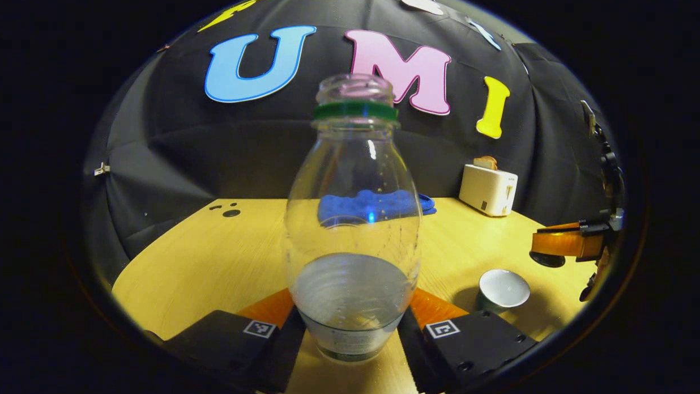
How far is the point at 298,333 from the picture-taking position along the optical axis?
0.07m

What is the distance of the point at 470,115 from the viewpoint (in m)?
0.46

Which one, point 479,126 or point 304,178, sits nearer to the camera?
point 304,178

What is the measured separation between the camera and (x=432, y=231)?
38.4cm

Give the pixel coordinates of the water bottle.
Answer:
(353,221)

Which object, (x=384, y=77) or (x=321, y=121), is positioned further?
(x=384, y=77)

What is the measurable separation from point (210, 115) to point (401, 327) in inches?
24.65

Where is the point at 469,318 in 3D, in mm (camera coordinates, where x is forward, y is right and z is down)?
(59, 65, 73)

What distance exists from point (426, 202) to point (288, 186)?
0.41 metres

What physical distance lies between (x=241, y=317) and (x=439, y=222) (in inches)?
18.46

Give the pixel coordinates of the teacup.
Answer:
[501, 289]

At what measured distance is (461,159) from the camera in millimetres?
553

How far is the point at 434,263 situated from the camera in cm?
27.0

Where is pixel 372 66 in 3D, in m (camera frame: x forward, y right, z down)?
(0.369, 0.062, -0.404)

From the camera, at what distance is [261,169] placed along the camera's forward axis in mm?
481

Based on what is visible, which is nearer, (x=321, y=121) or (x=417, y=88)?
(x=321, y=121)

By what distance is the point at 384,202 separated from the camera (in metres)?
0.07

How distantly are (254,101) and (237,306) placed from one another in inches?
20.07

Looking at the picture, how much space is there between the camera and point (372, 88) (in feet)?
0.21
